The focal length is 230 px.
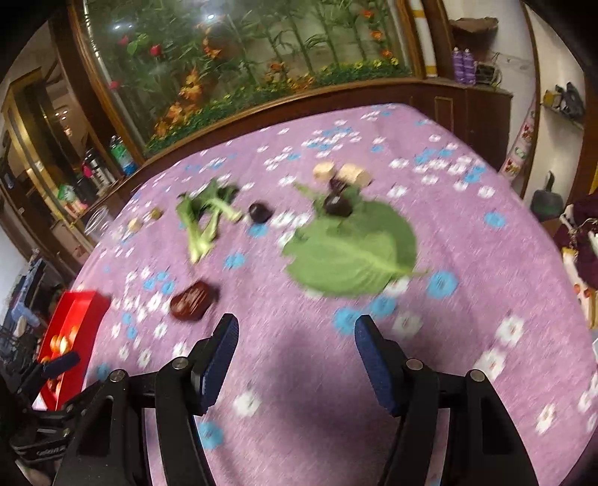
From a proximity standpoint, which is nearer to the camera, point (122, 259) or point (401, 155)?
point (401, 155)

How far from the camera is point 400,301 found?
15.9 cm

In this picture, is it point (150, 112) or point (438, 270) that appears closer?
point (438, 270)

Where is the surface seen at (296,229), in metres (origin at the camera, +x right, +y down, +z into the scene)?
(0.001, -0.031, 0.248)

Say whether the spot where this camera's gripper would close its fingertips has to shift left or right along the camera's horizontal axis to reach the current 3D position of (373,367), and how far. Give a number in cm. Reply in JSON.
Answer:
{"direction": "right", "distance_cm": 3.1}

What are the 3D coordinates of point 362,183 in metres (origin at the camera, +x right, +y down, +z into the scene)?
(0.080, -0.088, 0.255)

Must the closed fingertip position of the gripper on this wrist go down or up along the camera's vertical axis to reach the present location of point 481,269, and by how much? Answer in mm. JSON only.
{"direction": "up", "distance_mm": 27}

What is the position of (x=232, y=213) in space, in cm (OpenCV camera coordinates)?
(-8.4, -5.9, 29.3)

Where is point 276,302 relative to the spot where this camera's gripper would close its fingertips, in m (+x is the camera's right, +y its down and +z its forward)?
(-0.018, 0.001, 0.064)

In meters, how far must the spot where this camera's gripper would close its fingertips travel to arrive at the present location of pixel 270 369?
0.056

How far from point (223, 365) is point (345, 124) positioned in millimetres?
495

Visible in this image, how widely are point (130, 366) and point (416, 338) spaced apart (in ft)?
0.922

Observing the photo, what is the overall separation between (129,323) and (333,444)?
0.885ft

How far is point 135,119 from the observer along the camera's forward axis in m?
1.027

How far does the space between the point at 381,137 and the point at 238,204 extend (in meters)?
0.273

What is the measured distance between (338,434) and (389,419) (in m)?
0.034

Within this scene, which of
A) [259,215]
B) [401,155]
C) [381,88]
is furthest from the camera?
[381,88]

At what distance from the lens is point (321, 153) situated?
0.360 meters

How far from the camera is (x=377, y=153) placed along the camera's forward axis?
0.312 m

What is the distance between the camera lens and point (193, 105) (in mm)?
1006

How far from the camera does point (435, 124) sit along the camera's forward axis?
12.95 inches

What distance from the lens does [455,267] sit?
0.158 meters

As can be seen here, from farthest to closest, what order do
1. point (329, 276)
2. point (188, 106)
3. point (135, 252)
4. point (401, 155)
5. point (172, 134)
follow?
point (172, 134) > point (188, 106) > point (135, 252) > point (401, 155) > point (329, 276)

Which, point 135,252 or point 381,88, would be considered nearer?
point 135,252

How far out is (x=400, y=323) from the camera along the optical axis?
14.8 centimetres

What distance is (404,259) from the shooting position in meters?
0.179

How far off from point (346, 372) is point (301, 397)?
3.5 cm
